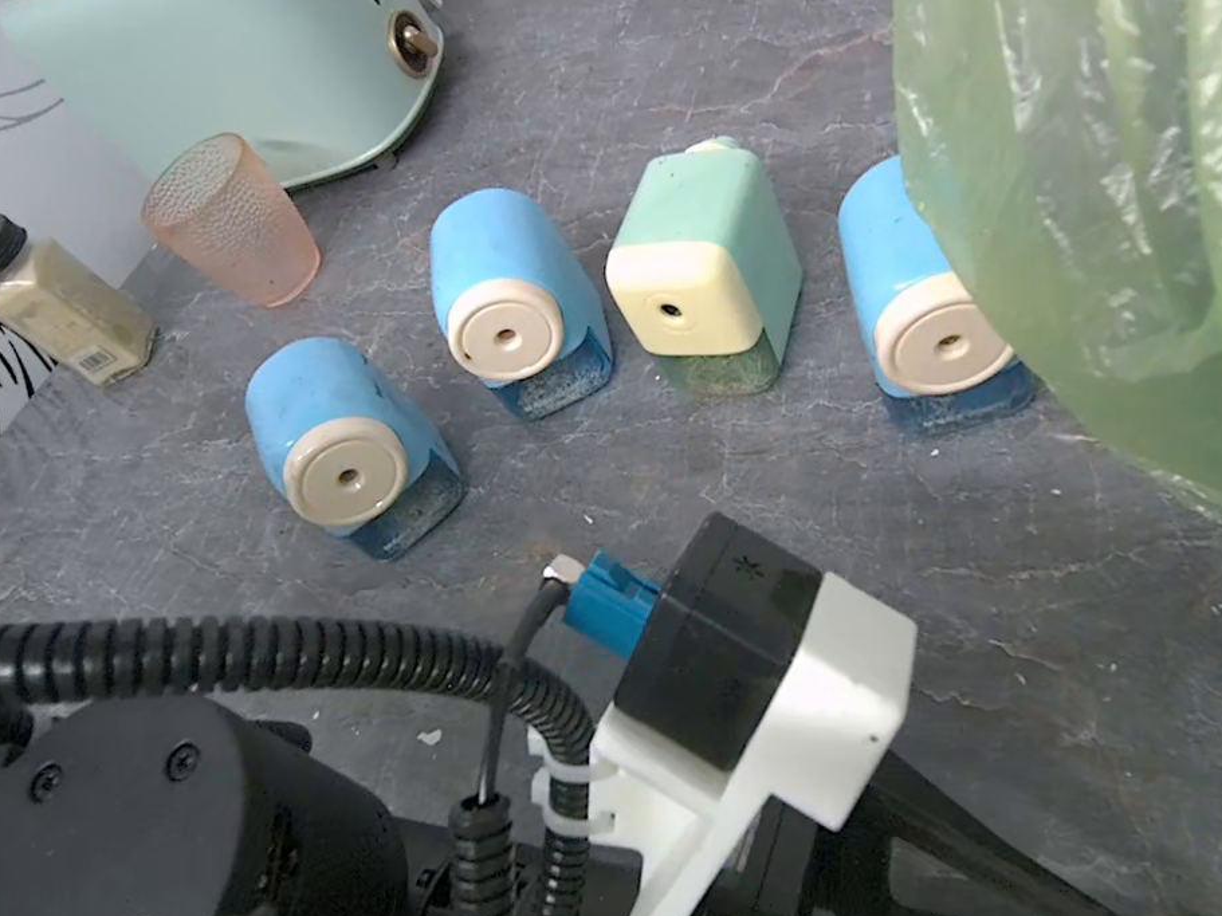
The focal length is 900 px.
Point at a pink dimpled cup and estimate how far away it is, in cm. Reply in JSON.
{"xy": [215, 212], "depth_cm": 51.0}
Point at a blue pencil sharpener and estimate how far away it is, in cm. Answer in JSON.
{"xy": [518, 307], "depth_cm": 37.3}
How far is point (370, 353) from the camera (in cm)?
51.3
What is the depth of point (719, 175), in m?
0.36
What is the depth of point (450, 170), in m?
0.58
